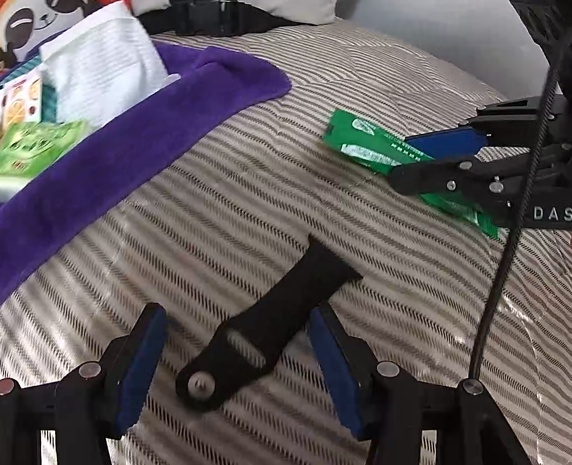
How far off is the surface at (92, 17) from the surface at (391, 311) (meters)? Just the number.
0.244
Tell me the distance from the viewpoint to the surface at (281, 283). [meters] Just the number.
0.134
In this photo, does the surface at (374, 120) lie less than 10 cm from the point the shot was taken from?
No.
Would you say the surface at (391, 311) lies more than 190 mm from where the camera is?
No.
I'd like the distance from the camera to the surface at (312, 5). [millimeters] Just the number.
314
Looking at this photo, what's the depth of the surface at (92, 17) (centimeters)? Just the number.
13.3
